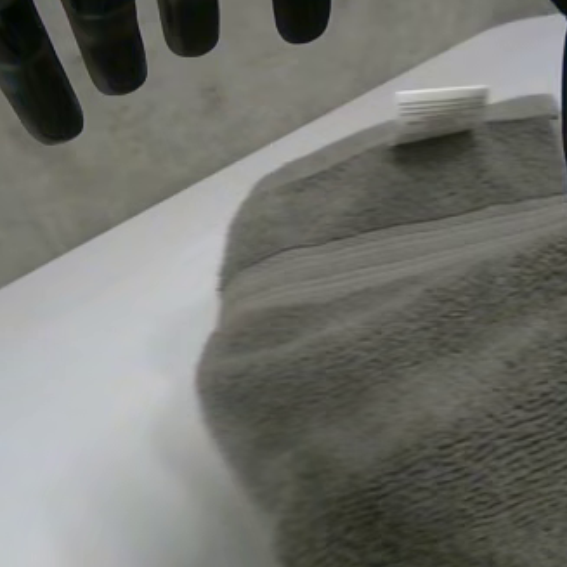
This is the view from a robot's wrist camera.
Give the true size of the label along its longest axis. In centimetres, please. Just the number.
4.6
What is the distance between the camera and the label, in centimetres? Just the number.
33.2
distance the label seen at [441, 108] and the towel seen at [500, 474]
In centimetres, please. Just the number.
20.3
